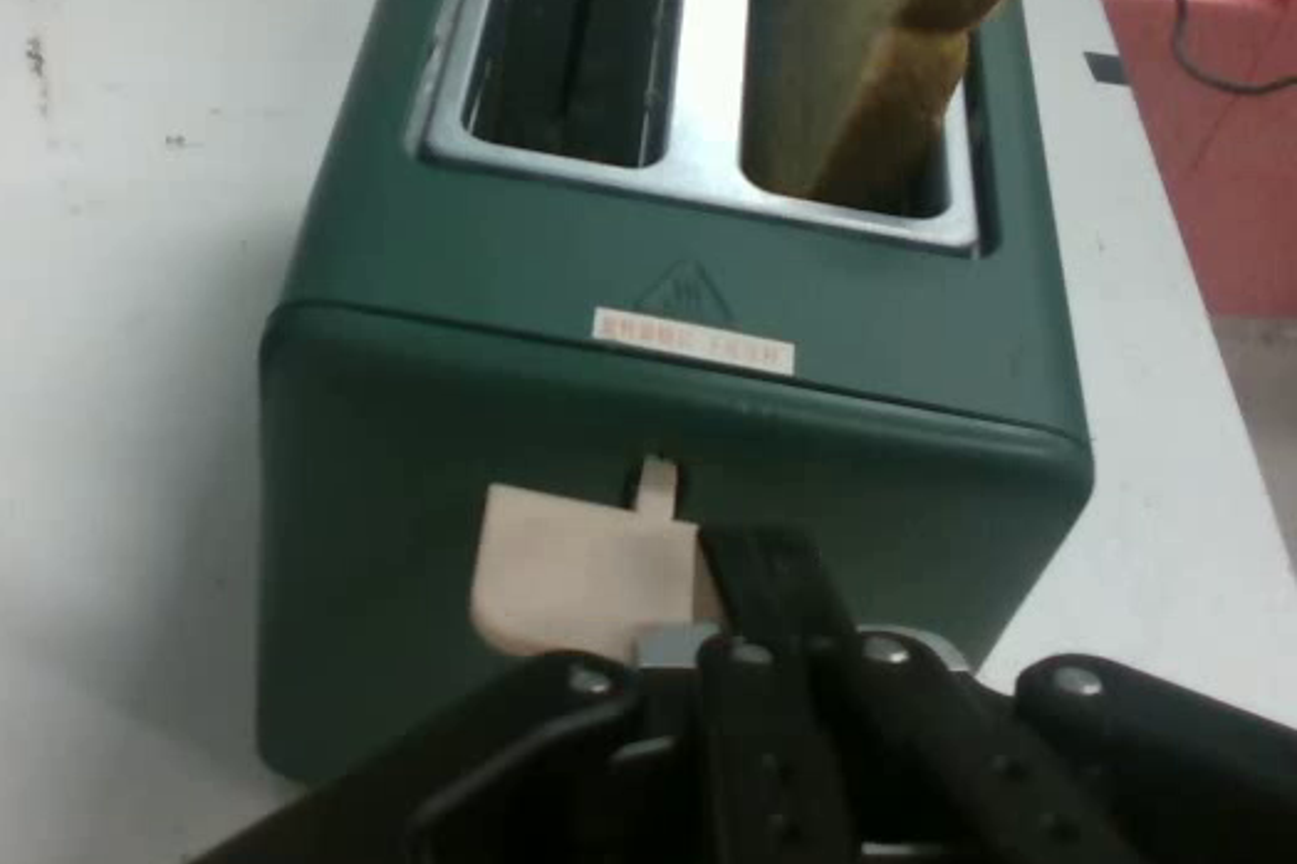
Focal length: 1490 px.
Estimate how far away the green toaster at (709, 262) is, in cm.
24.2
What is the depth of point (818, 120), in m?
0.28
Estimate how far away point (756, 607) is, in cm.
15.2
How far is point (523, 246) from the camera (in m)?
0.23
